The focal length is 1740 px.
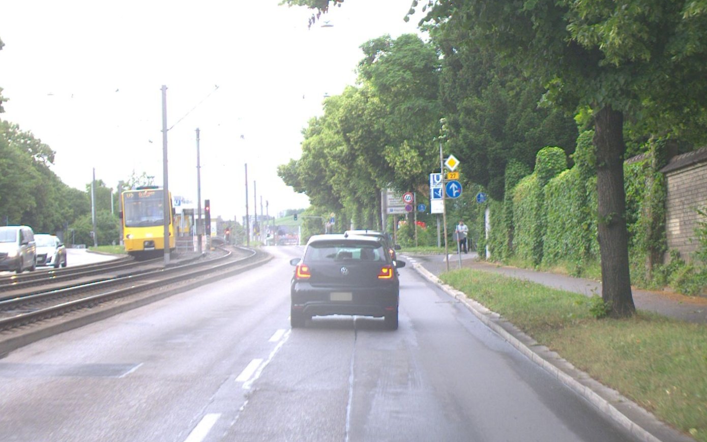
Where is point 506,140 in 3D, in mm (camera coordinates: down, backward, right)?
(-2756, -60246, 5281)

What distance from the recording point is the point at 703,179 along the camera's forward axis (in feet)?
109

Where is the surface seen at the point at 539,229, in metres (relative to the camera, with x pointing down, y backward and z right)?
(0.26, -56.62, 6.06)

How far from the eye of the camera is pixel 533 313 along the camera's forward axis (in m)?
25.4

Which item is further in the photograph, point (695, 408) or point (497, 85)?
point (497, 85)

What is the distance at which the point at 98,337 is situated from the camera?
73.1 feet

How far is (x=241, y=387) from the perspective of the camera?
620 inches

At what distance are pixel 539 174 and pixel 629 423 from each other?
144 feet

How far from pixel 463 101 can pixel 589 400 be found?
5030 centimetres

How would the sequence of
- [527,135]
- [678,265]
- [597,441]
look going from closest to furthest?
[597,441] < [678,265] < [527,135]

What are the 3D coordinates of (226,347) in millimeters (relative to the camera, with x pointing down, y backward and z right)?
(1490, -20745, -1511)

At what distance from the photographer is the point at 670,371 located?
49.5 feet

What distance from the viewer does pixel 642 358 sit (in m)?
16.4

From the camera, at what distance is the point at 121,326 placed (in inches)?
972

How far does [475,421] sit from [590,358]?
4.88 metres

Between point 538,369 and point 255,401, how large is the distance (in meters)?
4.26

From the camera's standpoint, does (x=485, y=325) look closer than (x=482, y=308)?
Yes

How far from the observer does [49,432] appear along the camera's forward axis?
12434 mm

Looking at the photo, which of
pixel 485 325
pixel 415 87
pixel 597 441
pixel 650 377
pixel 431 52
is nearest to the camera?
pixel 597 441

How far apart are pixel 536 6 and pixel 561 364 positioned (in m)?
5.10

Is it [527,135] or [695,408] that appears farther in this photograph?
[527,135]

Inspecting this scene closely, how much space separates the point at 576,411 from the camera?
14.1 meters

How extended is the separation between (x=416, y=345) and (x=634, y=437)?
897cm
